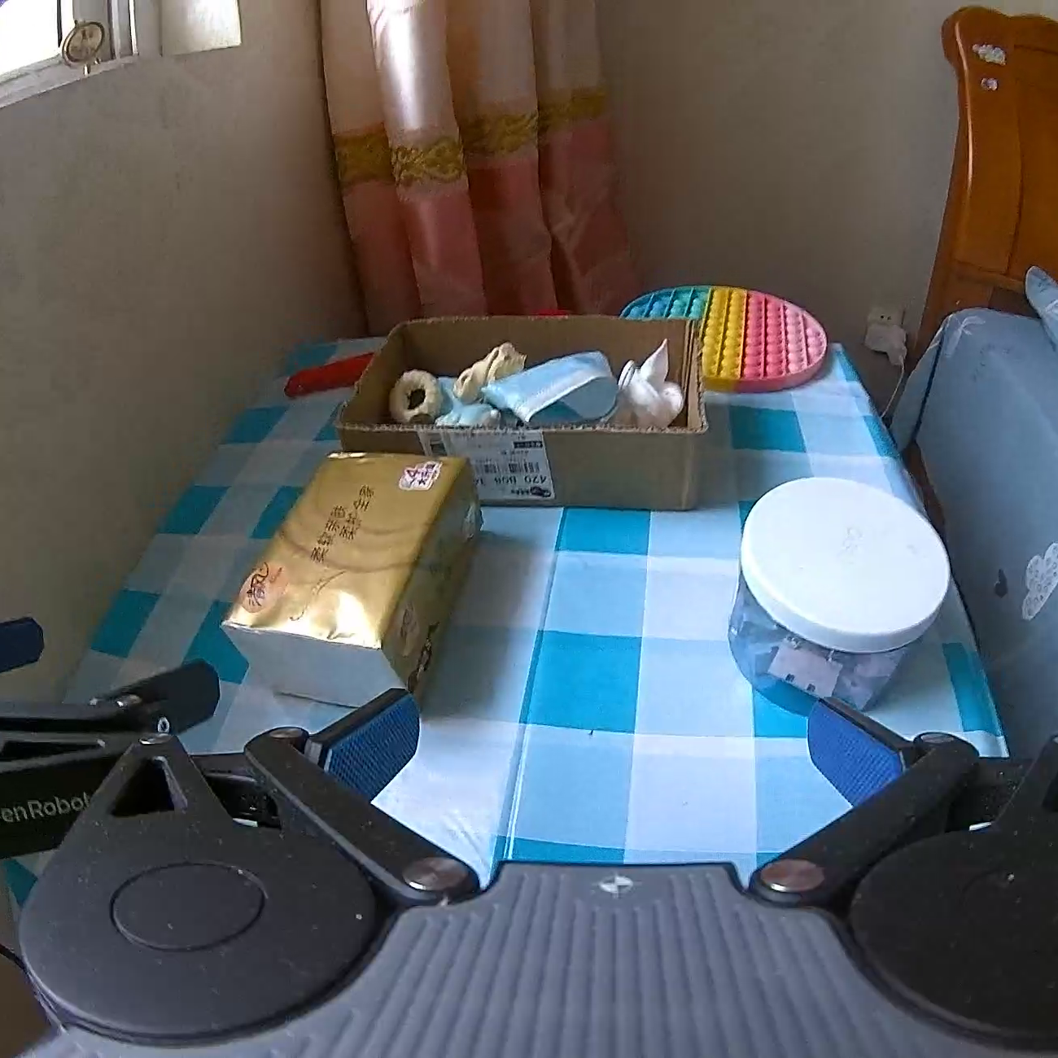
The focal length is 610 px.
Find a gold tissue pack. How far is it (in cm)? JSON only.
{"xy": [340, 615], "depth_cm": 24.6}
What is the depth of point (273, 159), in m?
0.436
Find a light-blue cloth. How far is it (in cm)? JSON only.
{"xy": [575, 387], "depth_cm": 33.8}
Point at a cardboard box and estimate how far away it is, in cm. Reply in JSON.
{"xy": [561, 465], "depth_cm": 34.9}
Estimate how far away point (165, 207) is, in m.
0.317
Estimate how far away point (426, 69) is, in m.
0.406
